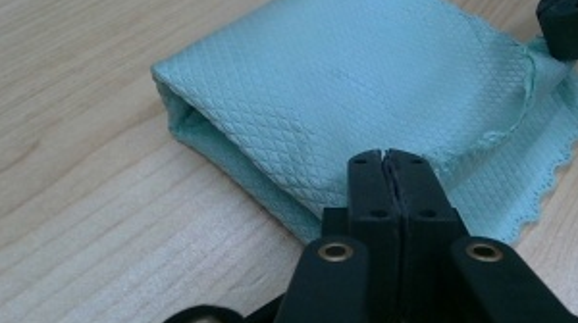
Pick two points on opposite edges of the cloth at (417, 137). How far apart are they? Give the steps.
True size ≈ 11.4 cm
Opposite edges: (228, 27), (537, 207)
Apparent size = √((537 − 228)² + (207 − 27)²) = 358 px
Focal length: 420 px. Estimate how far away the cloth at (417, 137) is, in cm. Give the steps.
Depth = focal length × true size / apparent size = 420 × 11.4 / 358 = 13.4 cm
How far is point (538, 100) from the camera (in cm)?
14.0
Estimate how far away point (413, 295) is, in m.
0.077
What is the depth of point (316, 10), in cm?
16.1
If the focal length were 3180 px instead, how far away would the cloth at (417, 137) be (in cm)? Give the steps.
Depth = focal length × true size / apparent size = 3180 × 11.4 / 358 = 101.3 cm
